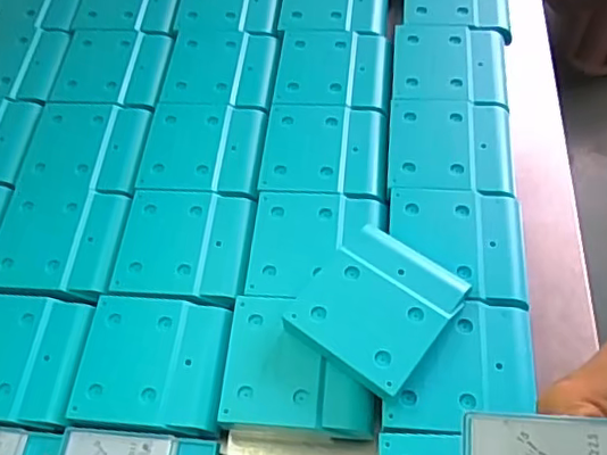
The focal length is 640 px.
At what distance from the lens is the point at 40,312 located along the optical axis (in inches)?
20.56

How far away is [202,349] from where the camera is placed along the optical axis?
0.504 meters

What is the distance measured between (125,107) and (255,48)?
14.5cm

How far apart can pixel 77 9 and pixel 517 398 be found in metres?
0.593

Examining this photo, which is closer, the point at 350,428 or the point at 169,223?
the point at 350,428

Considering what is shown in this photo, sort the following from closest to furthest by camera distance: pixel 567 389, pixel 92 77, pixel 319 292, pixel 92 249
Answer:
pixel 567 389
pixel 319 292
pixel 92 249
pixel 92 77

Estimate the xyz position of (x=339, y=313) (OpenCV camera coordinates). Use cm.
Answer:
(2.7, 6.4, 47.8)

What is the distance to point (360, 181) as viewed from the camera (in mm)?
568

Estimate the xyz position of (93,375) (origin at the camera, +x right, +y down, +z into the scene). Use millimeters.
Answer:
(-161, 114, 493)

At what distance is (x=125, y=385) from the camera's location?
0.489 meters

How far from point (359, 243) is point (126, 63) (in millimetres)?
325

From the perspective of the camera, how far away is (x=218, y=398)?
1.590 feet

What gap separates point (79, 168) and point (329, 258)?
0.255m

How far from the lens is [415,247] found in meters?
0.531

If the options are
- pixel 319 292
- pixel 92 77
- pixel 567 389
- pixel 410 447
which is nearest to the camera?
pixel 567 389

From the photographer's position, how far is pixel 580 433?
0.875 feet

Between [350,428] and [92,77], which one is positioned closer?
[350,428]

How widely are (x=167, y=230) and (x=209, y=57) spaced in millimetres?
208

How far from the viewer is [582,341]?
0.519m

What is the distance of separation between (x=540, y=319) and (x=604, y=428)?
280 millimetres

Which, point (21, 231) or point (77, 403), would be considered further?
point (21, 231)

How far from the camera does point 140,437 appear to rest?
18.56 inches

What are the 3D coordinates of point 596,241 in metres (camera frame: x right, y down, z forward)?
(0.657, 0.032, 1.439)
